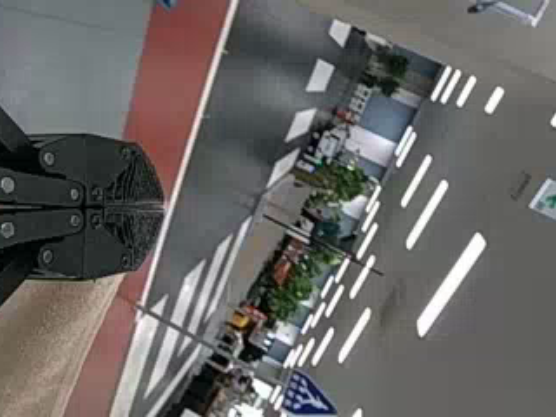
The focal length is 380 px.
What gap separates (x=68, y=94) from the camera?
162.6 cm

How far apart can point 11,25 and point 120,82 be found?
64.4 cm

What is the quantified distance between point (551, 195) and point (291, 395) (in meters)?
2.483

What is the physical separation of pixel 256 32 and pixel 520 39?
88.22 inches

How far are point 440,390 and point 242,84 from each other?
317.7 centimetres

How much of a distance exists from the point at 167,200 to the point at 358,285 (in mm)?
6748

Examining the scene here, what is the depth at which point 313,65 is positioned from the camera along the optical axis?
577.9cm

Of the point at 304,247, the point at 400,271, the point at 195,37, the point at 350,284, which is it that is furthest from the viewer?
the point at 304,247

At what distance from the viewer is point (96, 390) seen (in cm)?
361.1

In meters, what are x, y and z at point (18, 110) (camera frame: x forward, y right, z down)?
(1.434, -0.979, -0.371)

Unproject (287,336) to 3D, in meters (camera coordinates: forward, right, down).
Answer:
(14.843, 0.388, 5.040)

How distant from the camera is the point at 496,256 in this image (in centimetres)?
321.9

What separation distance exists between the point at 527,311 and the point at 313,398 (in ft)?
5.907

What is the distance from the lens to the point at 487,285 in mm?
3146

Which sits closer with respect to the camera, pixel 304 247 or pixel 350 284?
pixel 350 284

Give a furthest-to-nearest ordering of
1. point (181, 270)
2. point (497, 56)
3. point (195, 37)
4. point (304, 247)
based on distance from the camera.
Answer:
point (304, 247) → point (181, 270) → point (195, 37) → point (497, 56)

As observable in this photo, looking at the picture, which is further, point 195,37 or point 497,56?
point 195,37

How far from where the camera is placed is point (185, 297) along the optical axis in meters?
4.931

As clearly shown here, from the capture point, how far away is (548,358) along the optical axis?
2.094 meters

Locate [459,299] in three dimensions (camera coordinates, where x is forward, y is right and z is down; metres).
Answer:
(3.526, 1.732, 0.871)

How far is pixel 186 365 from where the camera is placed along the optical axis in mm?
7039

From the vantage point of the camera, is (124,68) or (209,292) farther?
(209,292)

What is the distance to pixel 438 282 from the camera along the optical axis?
4249mm
